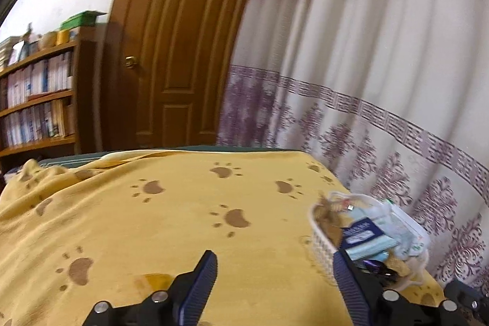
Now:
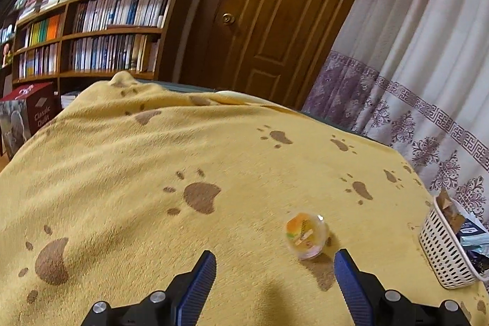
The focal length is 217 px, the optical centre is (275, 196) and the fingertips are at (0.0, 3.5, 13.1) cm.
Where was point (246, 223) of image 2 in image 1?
[110, 288]
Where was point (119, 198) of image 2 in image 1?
[32, 283]
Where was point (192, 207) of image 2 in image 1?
[74, 281]
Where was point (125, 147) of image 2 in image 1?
[30, 241]
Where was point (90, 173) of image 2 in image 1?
[14, 268]
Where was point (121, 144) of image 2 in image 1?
[28, 238]
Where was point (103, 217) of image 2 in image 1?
[25, 301]
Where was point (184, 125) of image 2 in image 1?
[70, 205]
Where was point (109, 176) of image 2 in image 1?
[24, 268]
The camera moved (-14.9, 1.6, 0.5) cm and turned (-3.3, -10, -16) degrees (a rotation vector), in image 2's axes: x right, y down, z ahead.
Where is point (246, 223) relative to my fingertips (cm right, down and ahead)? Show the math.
In image 1: (110, 288)
Lens distortion: too large to triangulate
Depth ≈ 21.2 cm
Right of the camera = (x - centre x) * depth / focal length = (246 - 275) * 21.2 / 217 = -2.8 cm
Down from the camera = (y - centre y) * depth / focal length = (223 - 196) * 21.2 / 217 = 2.6 cm
Offset = (right, down, depth) - fingertips = (-2.8, 2.6, 21.2) - (0.0, 3.5, 13.1) = (-2.8, -0.9, 8.1) cm
Would closing now pinch that exact spot? no
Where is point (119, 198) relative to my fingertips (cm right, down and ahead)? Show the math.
In image 1: (32, 283)
Lens distortion: too large to triangulate
Depth ≈ 16.7 cm
Right of the camera ≈ -14.8 cm
Down from the camera ≈ 0.1 cm
Offset = (right, down, depth) - fingertips = (-14.8, 0.1, 16.7) - (0.0, 3.5, 13.1) = (-14.8, -3.4, 3.6) cm
Would closing now pinch that exact spot? no
